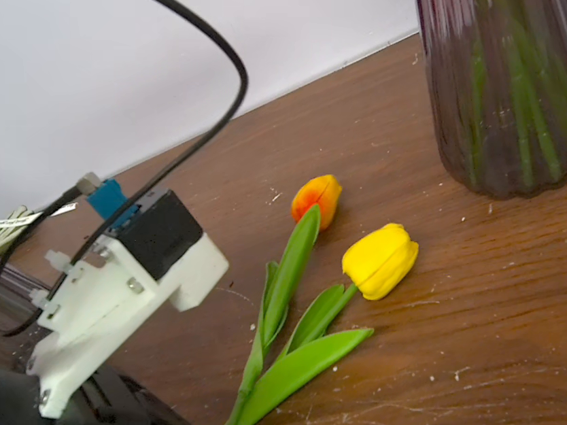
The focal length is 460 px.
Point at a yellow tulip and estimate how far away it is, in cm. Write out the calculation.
Pixel: (379, 260)
Edges: (353, 283), (410, 237)
Size in the image = sqrt((410 - 353)^2 + (283 - 237)^2) = 73 px
Real size: about 4.4 cm
Distance = focal length * real size / size in the image = 460 * 4.4 / 73 = 27.7 cm
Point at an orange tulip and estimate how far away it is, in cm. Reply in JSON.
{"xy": [313, 194], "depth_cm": 35.9}
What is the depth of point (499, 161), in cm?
27.0
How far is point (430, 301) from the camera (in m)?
0.270
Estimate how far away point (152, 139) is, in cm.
66.4
